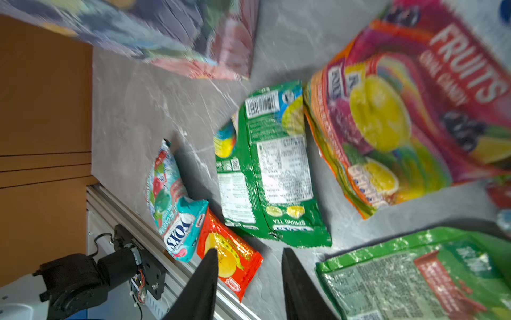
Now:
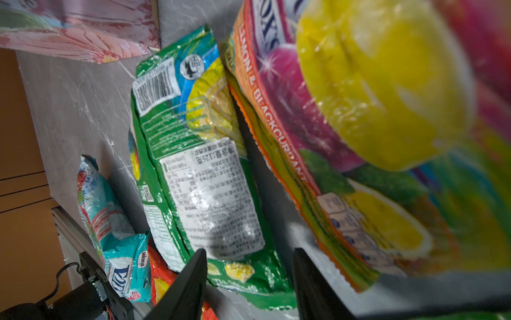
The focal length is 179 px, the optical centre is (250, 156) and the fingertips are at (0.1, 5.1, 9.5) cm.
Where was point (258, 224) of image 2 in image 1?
[310, 184]
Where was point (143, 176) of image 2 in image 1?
[235, 153]
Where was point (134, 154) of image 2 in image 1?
[229, 140]
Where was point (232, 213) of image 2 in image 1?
[297, 176]
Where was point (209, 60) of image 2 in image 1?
[297, 95]
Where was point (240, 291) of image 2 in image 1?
[290, 228]
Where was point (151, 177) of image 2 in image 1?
[243, 154]
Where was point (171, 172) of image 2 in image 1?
[264, 150]
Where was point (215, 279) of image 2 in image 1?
[275, 220]
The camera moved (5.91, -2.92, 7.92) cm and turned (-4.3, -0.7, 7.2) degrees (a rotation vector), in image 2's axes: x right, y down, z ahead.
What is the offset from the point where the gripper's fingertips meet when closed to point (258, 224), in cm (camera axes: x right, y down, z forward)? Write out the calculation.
Match in image 1: (310, 184)
Lens distortion: small
Corrected for the turn = (310, 184) rotated by (4.3, 0.7, -7.2) degrees = (314, 163)
Disparity in y = 163 − 224 = -61 px
Pixels from centre = 163 − 156 = 7 px
Depth = (focal length × move down − pixels from centre × move ahead) / disparity = (179 × (-2.92) − 7 × 7.92) / (-61) = (-522.68 − 55.44) / (-61) = -578.12 / (-61) = 9.5 cm
Right of the camera ≈ 0.4 cm
Down from the camera ≈ 3.3 cm
Offset = (right, down, depth) − fingertips = (0.4, 3.3, 9.5) − (0.1, 5.1, 9.5) = (0.3, -1.8, 0.0) cm
Between the fingers? maybe
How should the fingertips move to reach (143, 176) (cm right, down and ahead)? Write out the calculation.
Match in image 1: (235, 153)
Lens distortion: small
Corrected for the turn = (235, 153) rotated by (4.3, 0.7, -7.2) degrees = (236, 141)
Disparity in x = 236 − 143 = 93 px
Pixels from centre = 236 − 250 = -14 px
Depth = (focal length × move right − pixels from centre × move ahead) / disparity = (179 × 5.91 − (-14) × 7.92) / 93 = (1057.89 − (-110.88)) / 93 = 1168.77 / 93 = 12.6 cm
Right of the camera = (x − centre x) × depth / focal length = (143 − 250) × 12.6 / 179 = -7.5 cm
Down from the camera = (y − centre y) × depth / focal length = (176 − 156) × 12.6 / 179 = 1.4 cm
Offset = (right, down, depth) − fingertips = (-7.5, 1.4, 12.6) − (0.1, 5.1, 9.5) = (-7.6, -3.7, 3.1) cm
Between the fingers? no
